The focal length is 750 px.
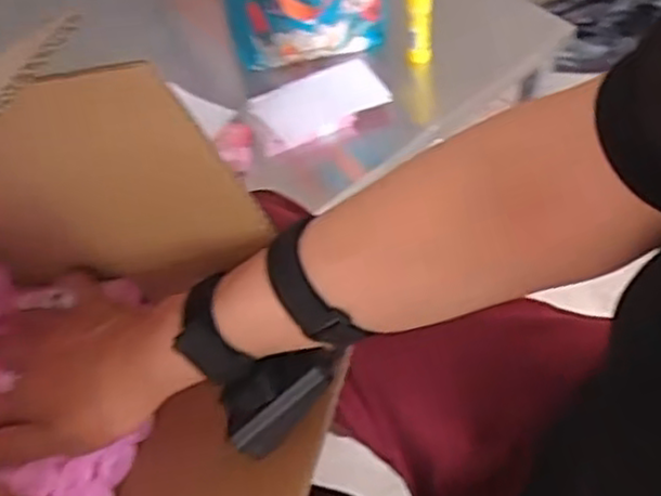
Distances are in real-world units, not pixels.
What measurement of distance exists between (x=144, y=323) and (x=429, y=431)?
227mm

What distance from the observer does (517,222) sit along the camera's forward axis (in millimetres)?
353

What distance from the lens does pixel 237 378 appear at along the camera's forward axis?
433 millimetres

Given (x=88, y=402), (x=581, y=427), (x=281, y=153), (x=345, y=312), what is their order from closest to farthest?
(x=345, y=312), (x=88, y=402), (x=581, y=427), (x=281, y=153)

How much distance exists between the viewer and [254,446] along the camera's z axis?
0.452 meters

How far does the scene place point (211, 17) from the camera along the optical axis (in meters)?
1.246

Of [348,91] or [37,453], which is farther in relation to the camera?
[348,91]

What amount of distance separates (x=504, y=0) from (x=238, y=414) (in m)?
1.163

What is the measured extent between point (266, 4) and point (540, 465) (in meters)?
0.642

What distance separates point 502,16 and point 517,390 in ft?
3.275

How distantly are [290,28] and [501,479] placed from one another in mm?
600

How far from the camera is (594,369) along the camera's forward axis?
51.3cm

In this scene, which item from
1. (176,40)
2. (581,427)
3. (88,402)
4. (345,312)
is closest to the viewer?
(345,312)

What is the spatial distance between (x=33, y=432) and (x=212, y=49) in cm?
85.5

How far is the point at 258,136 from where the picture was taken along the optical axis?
918 mm

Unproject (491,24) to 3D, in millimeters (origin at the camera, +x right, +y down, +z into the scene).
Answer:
(299, -414, 1339)

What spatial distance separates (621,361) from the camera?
50.8 centimetres

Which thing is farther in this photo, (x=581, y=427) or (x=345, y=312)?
(x=581, y=427)

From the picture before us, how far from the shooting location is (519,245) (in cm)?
35.7

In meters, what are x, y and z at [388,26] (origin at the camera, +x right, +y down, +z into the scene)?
(0.082, -0.309, 1.017)

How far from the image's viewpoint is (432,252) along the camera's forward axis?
1.207 ft

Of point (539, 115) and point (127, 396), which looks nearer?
point (539, 115)

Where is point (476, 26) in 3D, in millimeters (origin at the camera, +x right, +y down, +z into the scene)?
(270, -409, 1339)
